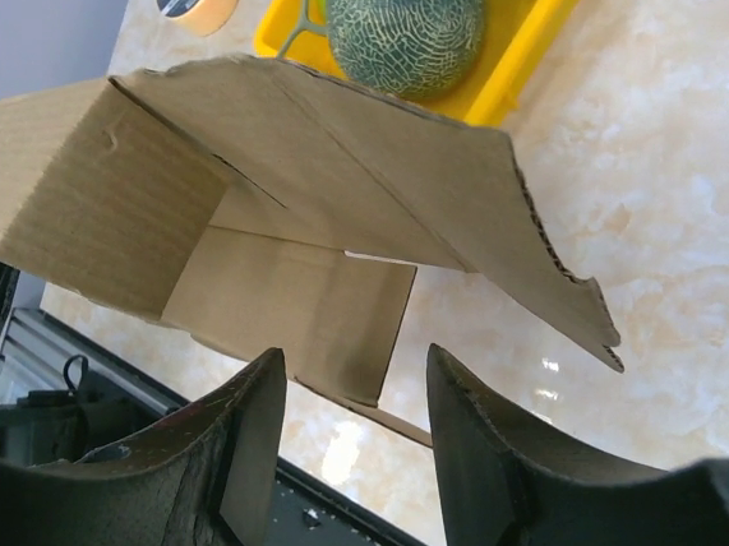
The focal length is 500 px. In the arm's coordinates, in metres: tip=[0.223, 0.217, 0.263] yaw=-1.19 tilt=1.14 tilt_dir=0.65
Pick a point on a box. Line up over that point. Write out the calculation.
Box: pixel (197, 195)
Going straight down, the gripper lands at: (381, 359)
Gap right in the image ≈ -0.026 m
Gap up in the image ≈ 0.040 m
Image right, in the arm's axes = (cos(yaw), sin(yaw)) = (cos(-1.19), sin(-1.19)) = (0.372, -0.928)
Image up, in the arm's axes = (-sin(yaw), cos(yaw)) = (0.928, 0.372)
Move = gap right × image right + gap up × image up = -0.026 × (0.372, -0.928) + 0.040 × (0.928, 0.372) = (0.027, 0.039) m
Goal = tip + move = (0.223, 0.217) + (0.027, 0.039) = (0.250, 0.256) m
Distance to move = √(0.027² + 0.039²) = 0.047 m
Lined up to begin with (within 0.02 m)? 0.047 ≥ 0.02, so no
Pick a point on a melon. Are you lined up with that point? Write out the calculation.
Melon: pixel (404, 35)
Going straight down, the gripper lands at: (381, 359)
Gap right in the image ≈ -0.045 m (measured parallel to the ground, though from here the point appears right of the landing spot)
Gap up in the image ≈ 0.221 m
Image right, in the arm's axes = (cos(yaw), sin(yaw)) = (cos(-1.19), sin(-1.19)) = (0.372, -0.928)
Image up, in the arm's axes = (-sin(yaw), cos(yaw)) = (0.928, 0.372)
Move = gap right × image right + gap up × image up = -0.045 × (0.372, -0.928) + 0.221 × (0.928, 0.372) = (0.188, 0.124) m
Goal = tip + move = (0.223, 0.217) + (0.188, 0.124) = (0.411, 0.341) m
Distance to move = √(0.188² + 0.124²) = 0.225 m
Lined up (within 0.02 m)? 0.225 ≥ 0.02, so no
